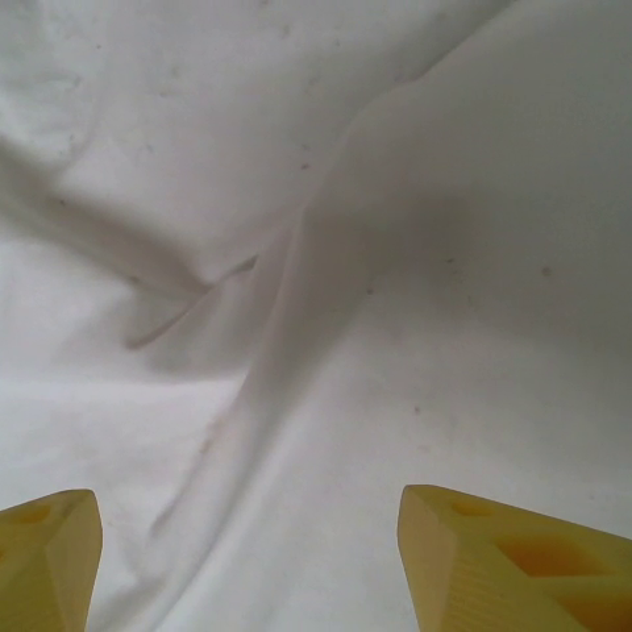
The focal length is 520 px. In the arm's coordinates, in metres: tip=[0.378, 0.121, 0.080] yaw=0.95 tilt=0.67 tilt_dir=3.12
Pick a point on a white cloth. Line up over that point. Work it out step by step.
White cloth: pixel (244, 269)
Where the gripper would land: (337, 453)
Offset right in the image ≈ -0.028 m
Offset up in the image ≈ 0.058 m
Image right, in the arm's axes = (cos(yaw), sin(yaw)) = (cos(0.95), sin(0.95)) = (0.582, 0.813)
Image up, in the arm's axes = (-sin(yaw), cos(yaw)) = (-0.813, 0.582)
Move = offset right · image right + offset up · image up = -0.028 · (0.582, 0.813) + 0.058 · (-0.813, 0.582) = (-0.063, 0.011) m
New position = tip + move = (0.378, 0.121) + (-0.063, 0.011) = (0.315, 0.132) m
Length of the move = √((-0.063)² + 0.011²) = 0.064 m
Lined up before moving (within 0.02 m)? 0.064 ≥ 0.02, so no
